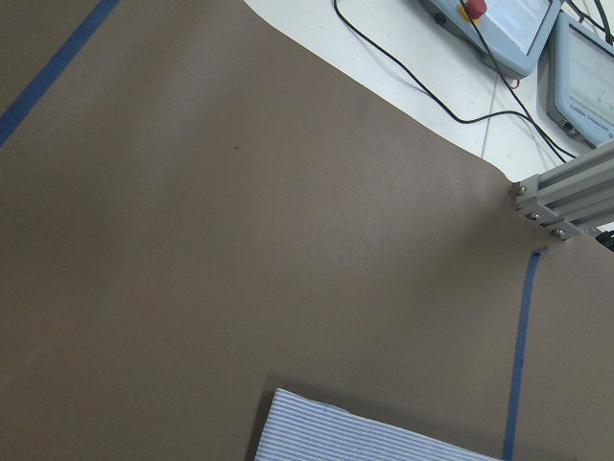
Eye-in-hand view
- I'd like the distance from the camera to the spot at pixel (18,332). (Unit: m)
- Somewhere near 0.226 metres.
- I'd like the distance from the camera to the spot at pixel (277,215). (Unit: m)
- Somewhere near 0.309 metres.
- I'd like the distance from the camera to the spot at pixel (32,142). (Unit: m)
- Somewhere near 0.256 metres.
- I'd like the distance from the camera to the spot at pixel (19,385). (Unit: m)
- Somewhere near 0.219 metres.
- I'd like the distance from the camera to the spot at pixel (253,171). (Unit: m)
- Somewhere near 0.312 metres.
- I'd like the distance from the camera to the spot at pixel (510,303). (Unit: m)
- Somewhere near 0.376 metres.
